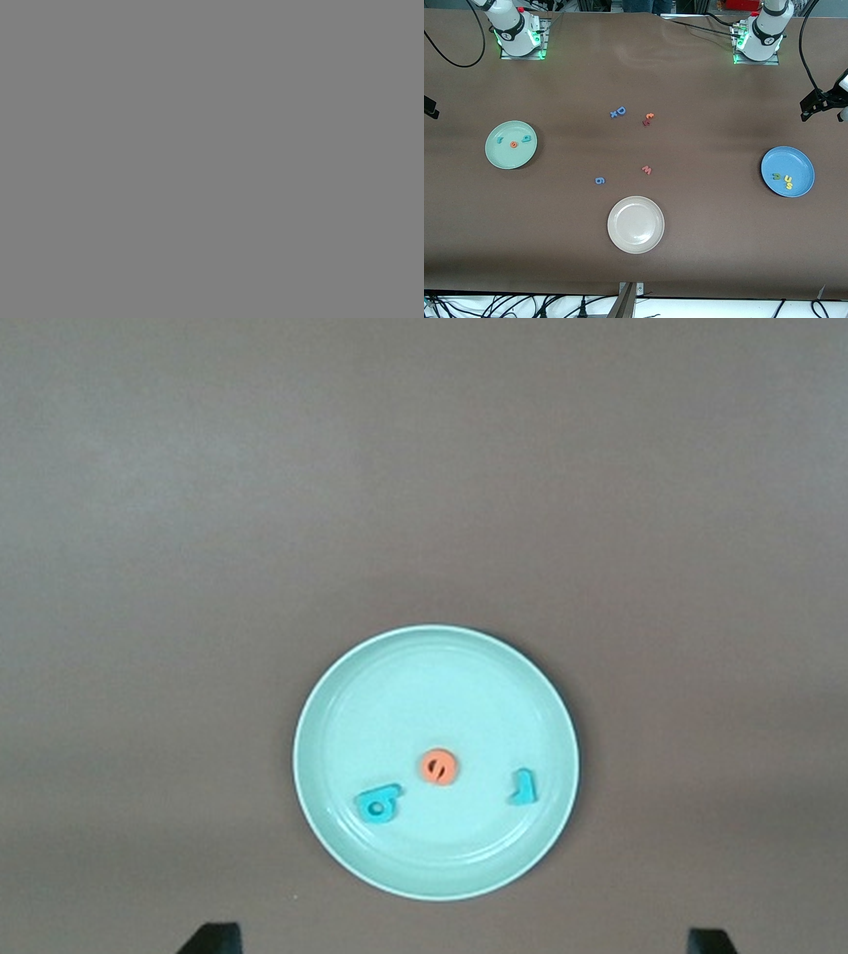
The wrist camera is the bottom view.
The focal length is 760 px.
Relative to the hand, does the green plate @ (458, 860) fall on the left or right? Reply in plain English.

From the hand's current position, the green plate @ (458, 860) is to the left.

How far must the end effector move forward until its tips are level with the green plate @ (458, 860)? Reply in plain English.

For the fingertips to be even with the green plate @ (458, 860), the arm must advance 15 in.

